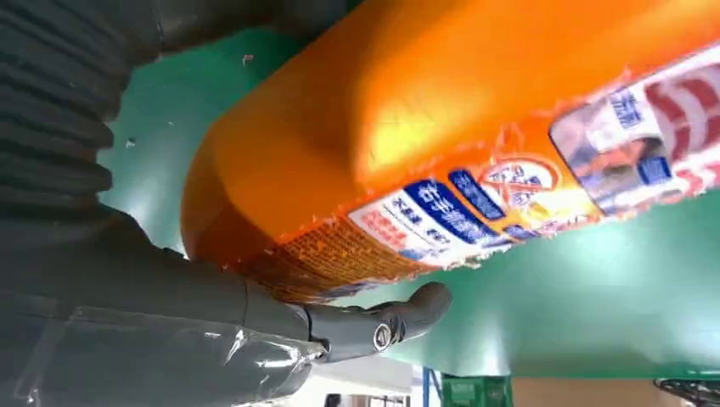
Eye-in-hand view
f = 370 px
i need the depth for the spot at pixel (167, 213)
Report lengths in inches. 10.0
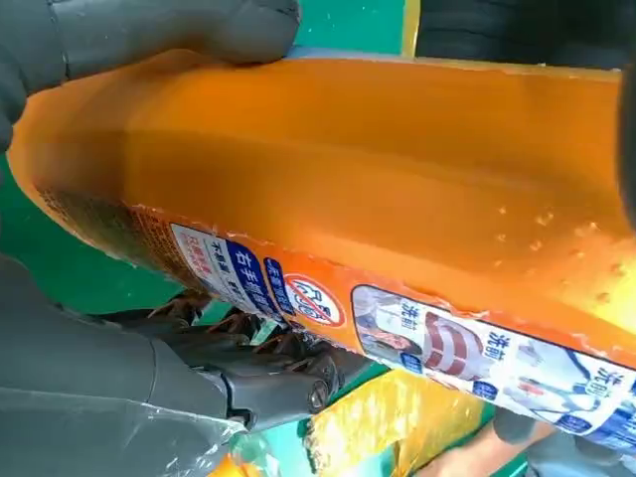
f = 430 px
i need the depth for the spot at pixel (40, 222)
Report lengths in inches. 8.4
